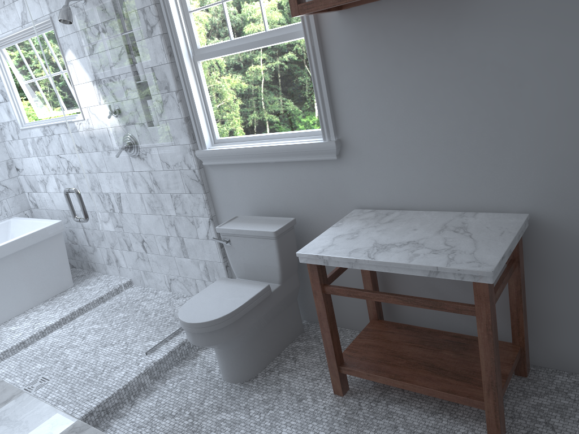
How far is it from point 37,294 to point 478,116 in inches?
182

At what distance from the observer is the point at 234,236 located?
282 cm

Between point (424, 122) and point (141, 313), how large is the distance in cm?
384

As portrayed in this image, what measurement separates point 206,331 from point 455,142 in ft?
4.72

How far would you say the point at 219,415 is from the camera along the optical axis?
96.2 inches

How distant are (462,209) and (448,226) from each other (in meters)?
0.19

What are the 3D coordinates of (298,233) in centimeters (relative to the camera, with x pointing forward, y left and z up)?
(289, -5, -10)

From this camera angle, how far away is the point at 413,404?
2249 millimetres

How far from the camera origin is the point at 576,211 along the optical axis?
198cm

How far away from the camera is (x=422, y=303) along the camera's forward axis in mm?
1944

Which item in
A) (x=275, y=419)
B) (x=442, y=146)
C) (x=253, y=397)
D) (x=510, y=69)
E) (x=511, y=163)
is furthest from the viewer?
(x=253, y=397)

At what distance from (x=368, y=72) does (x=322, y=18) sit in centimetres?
33

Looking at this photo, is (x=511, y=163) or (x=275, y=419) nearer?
(x=511, y=163)

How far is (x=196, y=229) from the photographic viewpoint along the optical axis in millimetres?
5636

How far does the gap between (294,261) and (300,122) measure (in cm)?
1198

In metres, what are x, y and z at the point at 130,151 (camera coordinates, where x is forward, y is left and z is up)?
(5.56, 1.76, 0.72)

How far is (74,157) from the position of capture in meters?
5.65

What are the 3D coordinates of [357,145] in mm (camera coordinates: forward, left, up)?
(2445, -330, 349)

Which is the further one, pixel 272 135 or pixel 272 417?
pixel 272 135

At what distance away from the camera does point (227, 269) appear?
11.0 ft

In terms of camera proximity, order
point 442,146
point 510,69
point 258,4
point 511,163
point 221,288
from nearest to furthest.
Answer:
point 510,69 < point 511,163 < point 442,146 < point 221,288 < point 258,4

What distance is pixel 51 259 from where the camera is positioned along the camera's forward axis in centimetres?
523

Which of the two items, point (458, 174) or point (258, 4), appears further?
point (258, 4)
